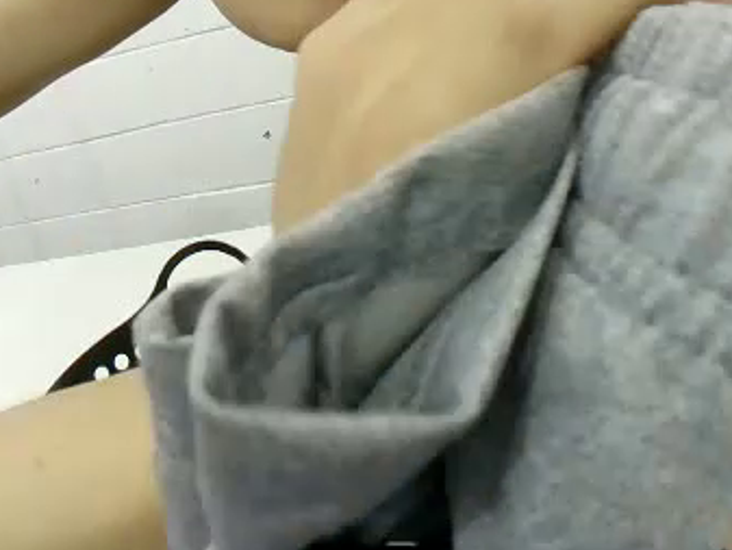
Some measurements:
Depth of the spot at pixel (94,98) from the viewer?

178 cm

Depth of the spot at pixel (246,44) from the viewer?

168 cm

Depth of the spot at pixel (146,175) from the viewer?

184 cm

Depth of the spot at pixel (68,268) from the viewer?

143 cm

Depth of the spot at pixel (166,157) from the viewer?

181 cm

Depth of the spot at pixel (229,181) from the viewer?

181 cm

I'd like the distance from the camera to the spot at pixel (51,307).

128 cm

